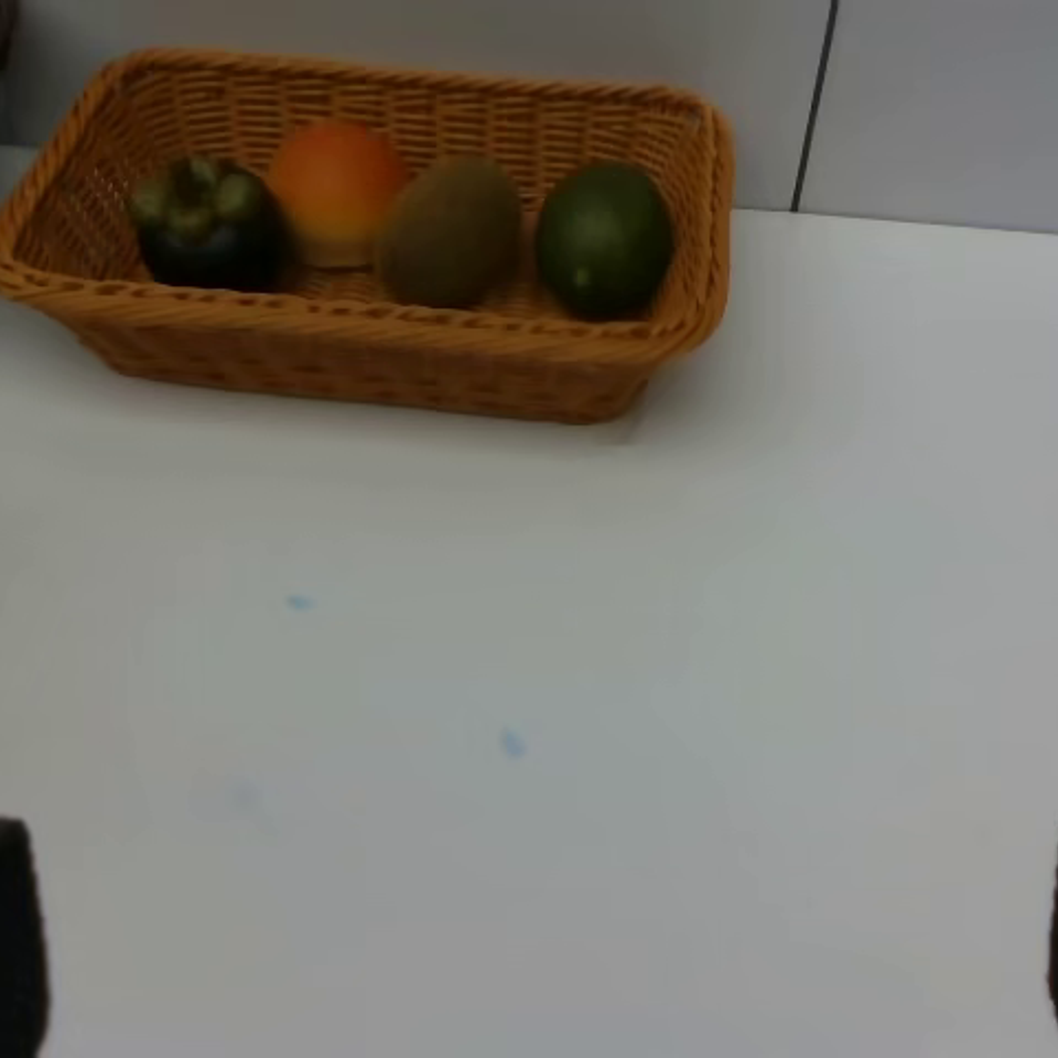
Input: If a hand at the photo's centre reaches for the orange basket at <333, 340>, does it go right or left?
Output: left
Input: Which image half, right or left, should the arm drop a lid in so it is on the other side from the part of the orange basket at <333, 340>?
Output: right
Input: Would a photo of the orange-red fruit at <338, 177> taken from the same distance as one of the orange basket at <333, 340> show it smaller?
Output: yes
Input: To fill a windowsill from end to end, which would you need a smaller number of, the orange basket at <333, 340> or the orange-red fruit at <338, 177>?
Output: the orange basket
